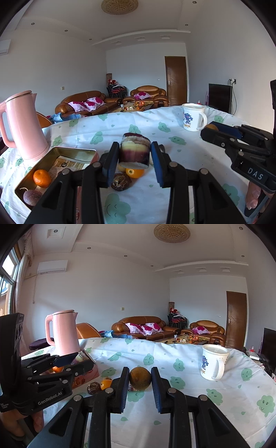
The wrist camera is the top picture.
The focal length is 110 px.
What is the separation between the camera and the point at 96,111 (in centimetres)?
241.5

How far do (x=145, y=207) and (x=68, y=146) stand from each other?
321mm

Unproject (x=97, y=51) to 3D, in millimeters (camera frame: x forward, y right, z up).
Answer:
(3546, -1557, 2751)

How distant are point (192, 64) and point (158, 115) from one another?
12.494 ft

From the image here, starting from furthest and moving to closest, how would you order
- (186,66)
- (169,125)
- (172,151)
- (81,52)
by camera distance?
(186,66), (81,52), (169,125), (172,151)

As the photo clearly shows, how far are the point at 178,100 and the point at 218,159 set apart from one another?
4.278m

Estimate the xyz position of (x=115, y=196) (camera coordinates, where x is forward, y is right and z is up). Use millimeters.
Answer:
(150, -36, -143)

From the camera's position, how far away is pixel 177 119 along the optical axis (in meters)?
0.452

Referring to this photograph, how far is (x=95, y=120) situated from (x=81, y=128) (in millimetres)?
65

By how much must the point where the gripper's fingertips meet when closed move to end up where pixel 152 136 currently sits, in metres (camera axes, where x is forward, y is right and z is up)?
(0.233, 0.060, -0.032)

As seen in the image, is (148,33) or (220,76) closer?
(220,76)

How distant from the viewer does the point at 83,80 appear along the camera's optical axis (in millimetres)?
3066

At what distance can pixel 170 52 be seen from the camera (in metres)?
3.540

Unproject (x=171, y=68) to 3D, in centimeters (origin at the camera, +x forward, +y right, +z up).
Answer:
(377.2, 148.5, 199.3)

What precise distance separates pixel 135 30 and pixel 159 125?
3.818 m

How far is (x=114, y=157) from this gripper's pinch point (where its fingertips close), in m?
0.043

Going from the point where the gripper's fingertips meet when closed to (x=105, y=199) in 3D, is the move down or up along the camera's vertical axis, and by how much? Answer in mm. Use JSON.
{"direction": "down", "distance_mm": 113}

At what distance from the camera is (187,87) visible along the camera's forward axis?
12.603 feet

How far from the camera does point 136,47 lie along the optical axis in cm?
379.6

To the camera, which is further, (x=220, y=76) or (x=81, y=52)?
(x=81, y=52)

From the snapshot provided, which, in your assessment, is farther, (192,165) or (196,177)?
(192,165)

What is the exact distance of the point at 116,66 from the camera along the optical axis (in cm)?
424.1

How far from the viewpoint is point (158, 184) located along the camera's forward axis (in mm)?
175

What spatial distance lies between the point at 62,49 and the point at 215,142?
349.5 centimetres

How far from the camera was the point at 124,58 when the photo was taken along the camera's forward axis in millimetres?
4048

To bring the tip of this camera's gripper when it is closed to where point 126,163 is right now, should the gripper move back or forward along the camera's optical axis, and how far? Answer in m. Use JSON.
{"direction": "back", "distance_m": 0.030}

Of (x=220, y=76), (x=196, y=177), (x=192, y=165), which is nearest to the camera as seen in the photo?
(x=196, y=177)
